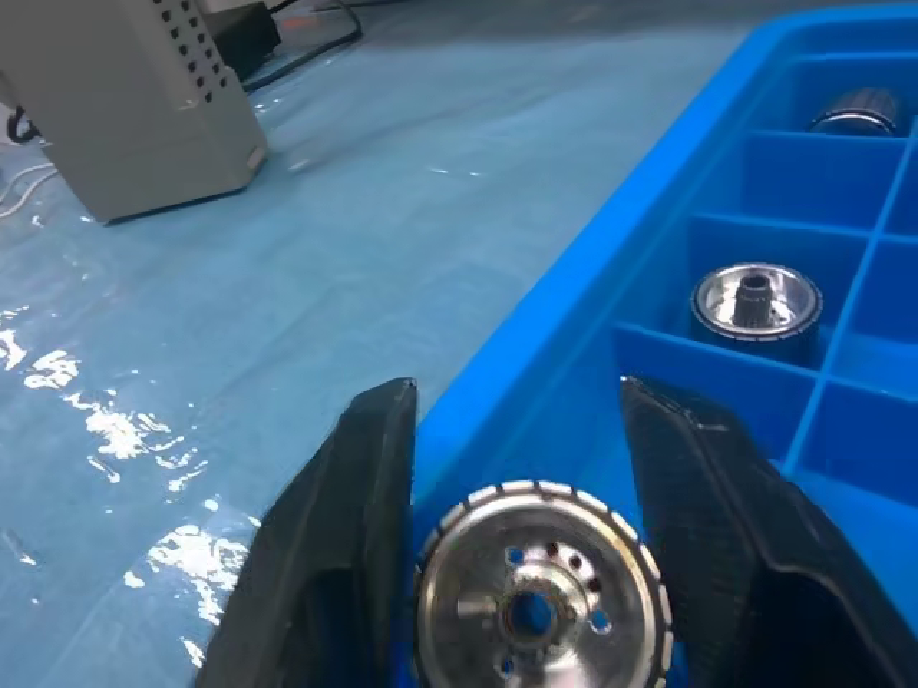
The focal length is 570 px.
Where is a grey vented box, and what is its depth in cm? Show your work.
Pixel: (128, 101)
Edge pixels: (25, 111), (253, 111)
Size in pixels = 253 - 25 = 228 px
True size ≈ 14.2 cm
Depth = focal length · true size / size in pixels = 570 · 14.2 / 228 = 35.5 cm
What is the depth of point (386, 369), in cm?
21.3
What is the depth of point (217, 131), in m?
0.367
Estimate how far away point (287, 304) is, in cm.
26.4
